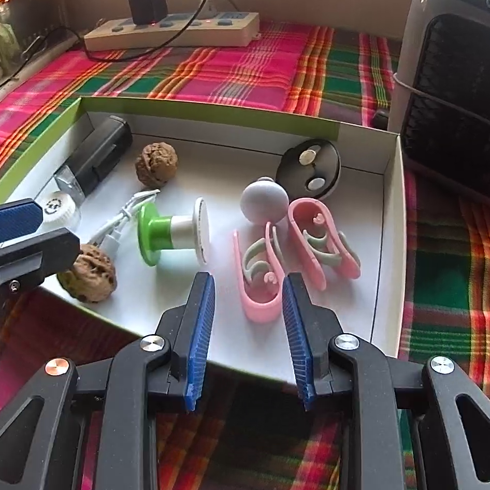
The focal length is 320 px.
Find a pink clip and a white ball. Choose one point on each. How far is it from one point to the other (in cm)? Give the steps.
Pink clip: pixel (318, 241), depth ≈ 15.3 cm
White ball: pixel (263, 203), depth ≈ 16.6 cm
Difference across the image ≈ 3.2 cm
Depth difference = 16.6 - 15.3 = 1.3 cm
Total distance = sqrt(difference across the image^2 + depth difference^2) = sqrt(3.2^2 + 1.3^2) = 3.5 cm
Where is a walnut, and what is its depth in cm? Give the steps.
Pixel: (157, 166)
Opposite edges: (156, 143), (156, 188)
Size in pixels = 188 - 143 = 45 px
Real size ≈ 2.8 cm
Distance from the camera = focal length * real size / size in pixels = 320 * 2.8 / 45 = 19.9 cm
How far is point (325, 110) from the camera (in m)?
0.249
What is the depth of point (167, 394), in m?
0.064
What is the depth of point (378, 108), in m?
0.251
